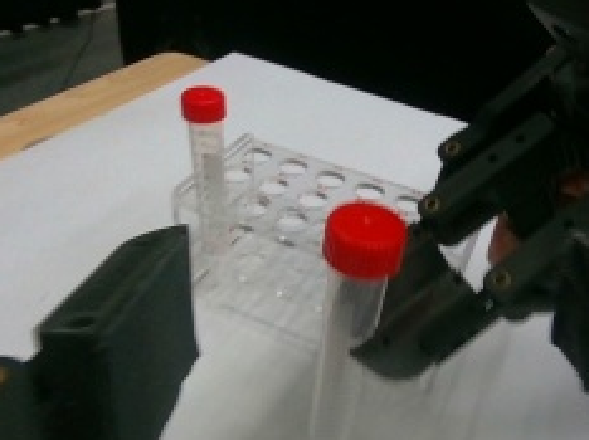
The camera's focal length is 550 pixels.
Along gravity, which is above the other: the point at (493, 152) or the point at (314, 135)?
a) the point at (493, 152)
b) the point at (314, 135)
a
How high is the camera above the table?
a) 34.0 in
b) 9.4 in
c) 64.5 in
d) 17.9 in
b
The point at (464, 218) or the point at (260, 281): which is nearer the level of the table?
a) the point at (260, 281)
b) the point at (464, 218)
a
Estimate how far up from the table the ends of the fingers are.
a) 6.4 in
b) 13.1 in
a
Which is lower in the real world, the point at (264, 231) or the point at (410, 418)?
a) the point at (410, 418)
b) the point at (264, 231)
a
